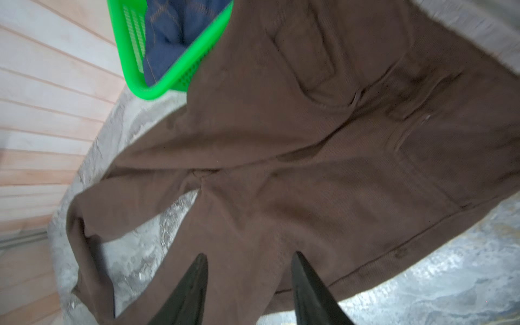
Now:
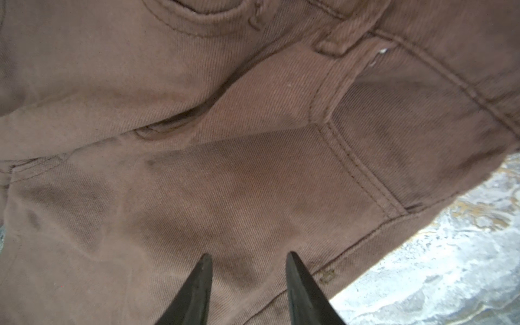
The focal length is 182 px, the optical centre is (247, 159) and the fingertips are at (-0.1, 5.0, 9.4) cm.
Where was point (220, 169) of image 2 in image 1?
[323, 179]
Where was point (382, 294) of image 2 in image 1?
[439, 287]
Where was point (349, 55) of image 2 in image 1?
[407, 120]
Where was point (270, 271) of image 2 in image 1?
[357, 247]
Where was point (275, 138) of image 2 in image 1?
[361, 160]
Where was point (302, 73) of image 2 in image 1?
[379, 128]
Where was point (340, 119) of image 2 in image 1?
[406, 149]
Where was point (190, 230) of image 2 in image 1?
[304, 214]
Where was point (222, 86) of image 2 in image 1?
[331, 133]
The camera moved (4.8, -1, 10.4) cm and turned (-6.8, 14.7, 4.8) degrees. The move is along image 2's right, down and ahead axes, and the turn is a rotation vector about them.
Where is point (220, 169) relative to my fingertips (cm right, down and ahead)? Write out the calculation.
Same point in image 1: (323, 179)
Lens distortion: small
Without the rotation = (323, 179) rotated by (6.8, -14.7, -4.8) degrees = (273, 153)
Disparity in x = 273 − 220 = 53 px
Pixels from centre = 273 − 247 = 26 px
Depth = (focal length × move right − pixels from centre × move ahead) / disparity = (182 × 4.8 − 26 × 10.4) / 53 = (873.6 − 270.4) / 53 = 603.2 / 53 = 11.4 cm
Right of the camera = (x − centre x) × depth / focal length = (220 − 247) × 11.4 / 182 = -1.7 cm
Down from the camera = (y − centre y) × depth / focal length = (169 − 159) × 11.4 / 182 = 0.6 cm
From the fingertips = (right, down, depth) − fingertips = (-1.7, 0.6, 11.4) − (-0.1, 5.0, 9.4) = (-1.6, -4.4, 2.0) cm
Between the fingers? no
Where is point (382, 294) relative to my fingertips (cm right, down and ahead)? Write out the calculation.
Same point in image 1: (439, 287)
Lens distortion: small
Without the rotation = (439, 287) rotated by (6.8, -14.7, -4.8) degrees = (359, 227)
Disparity in y = 227 − 294 = -67 px
Pixels from centre = 227 − 159 = 68 px
Depth = (focal length × move down − pixels from centre × move ahead) / disparity = (182 × (-1) − 68 × 10.4) / (-67) = (-182 − 707.2) / (-67) = -889.2 / (-67) = 13.3 cm
Right of the camera ≈ 9.9 cm
Down from the camera ≈ 9.2 cm
From the fingertips = (right, down, depth) − fingertips = (9.9, 9.2, 13.3) − (-0.1, 5.0, 9.4) = (10.0, 4.2, 3.9) cm
Between the fingers? no
